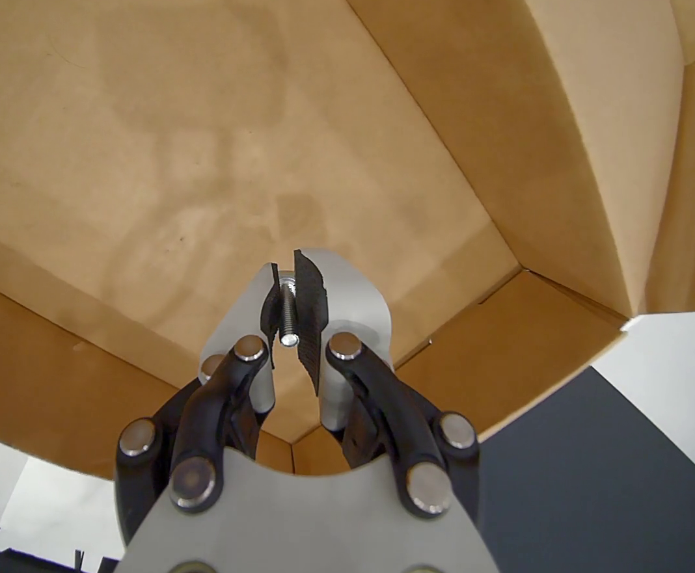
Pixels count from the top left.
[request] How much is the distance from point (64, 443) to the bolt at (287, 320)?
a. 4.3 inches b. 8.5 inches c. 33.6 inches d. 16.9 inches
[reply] a
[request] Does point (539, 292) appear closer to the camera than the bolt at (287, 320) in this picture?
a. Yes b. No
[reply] b
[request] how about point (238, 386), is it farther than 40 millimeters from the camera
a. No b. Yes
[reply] b
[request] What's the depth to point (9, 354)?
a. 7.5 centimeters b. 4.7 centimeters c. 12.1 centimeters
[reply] c
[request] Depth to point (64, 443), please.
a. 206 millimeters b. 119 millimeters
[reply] b
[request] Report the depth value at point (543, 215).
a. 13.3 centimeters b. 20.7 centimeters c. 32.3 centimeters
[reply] a
